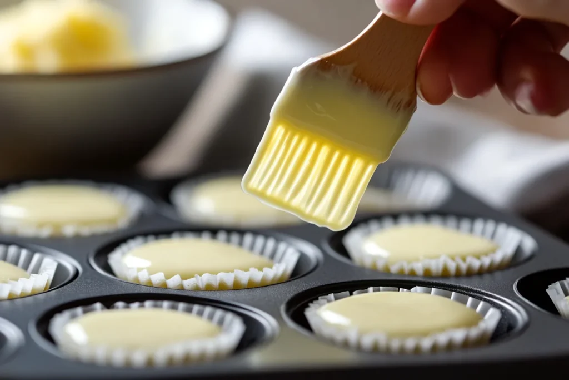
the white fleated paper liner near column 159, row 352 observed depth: 16.2 inches.
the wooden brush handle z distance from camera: 17.6 inches.
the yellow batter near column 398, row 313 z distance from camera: 17.6 inches.
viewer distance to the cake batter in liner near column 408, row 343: 16.7 inches.
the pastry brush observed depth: 17.6 inches.
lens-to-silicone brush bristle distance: 18.0 inches.
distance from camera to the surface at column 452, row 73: 19.7 inches.
